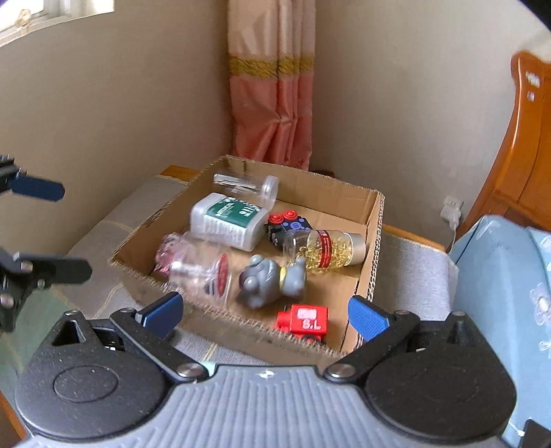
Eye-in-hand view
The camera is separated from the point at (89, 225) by 41 cm.
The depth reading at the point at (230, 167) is 40 cm.
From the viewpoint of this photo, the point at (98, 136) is 37 cm away.
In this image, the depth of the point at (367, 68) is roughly 70 cm.
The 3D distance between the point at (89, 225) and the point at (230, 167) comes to 30 cm.
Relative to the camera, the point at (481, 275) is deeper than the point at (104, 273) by 24 cm.
